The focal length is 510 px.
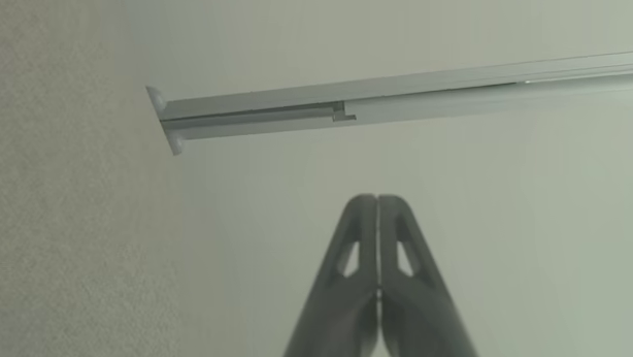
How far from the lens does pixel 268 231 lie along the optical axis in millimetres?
869

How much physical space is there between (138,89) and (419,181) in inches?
20.09

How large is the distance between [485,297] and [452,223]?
19.4 cm

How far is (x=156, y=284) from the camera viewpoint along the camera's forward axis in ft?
1.174

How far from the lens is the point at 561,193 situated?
0.783m

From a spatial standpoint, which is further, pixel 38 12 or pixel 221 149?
pixel 221 149

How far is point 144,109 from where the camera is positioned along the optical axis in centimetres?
38.2

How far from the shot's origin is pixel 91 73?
12.29 inches

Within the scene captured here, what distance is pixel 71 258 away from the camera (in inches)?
10.50

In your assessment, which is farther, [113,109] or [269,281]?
[269,281]

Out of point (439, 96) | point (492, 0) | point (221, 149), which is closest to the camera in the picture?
point (492, 0)

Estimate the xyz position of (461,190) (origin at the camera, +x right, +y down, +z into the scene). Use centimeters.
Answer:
(23.6, 1.9, 79.5)

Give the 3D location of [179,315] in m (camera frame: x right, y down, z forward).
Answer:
(-0.099, 0.101, 0.389)

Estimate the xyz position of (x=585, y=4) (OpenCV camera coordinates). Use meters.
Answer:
(0.351, -0.228, 0.614)

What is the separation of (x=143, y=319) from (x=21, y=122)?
0.474 feet

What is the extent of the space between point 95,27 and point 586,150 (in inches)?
27.15

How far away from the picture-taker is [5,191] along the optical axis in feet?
0.745

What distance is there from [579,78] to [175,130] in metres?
0.593

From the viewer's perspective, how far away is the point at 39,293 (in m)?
0.240

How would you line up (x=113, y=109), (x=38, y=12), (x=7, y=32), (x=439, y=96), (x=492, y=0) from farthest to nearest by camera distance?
(x=439, y=96), (x=492, y=0), (x=113, y=109), (x=38, y=12), (x=7, y=32)

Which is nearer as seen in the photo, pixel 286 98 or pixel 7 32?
pixel 7 32

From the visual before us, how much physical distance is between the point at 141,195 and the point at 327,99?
16.15 inches

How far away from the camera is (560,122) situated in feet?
2.344
